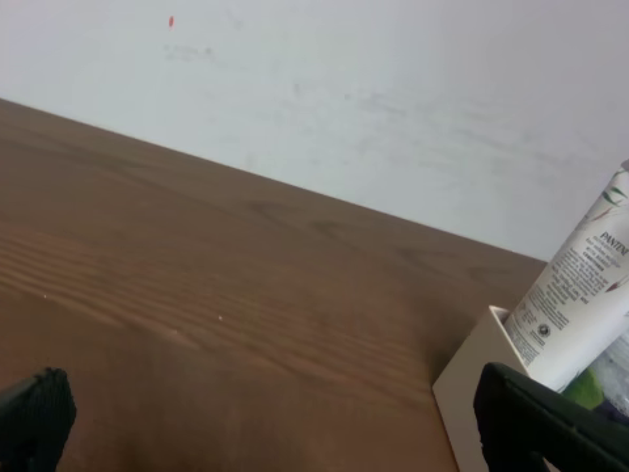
The white tube: nearer than 40 centimeters to the end effector's fingertips?

Yes

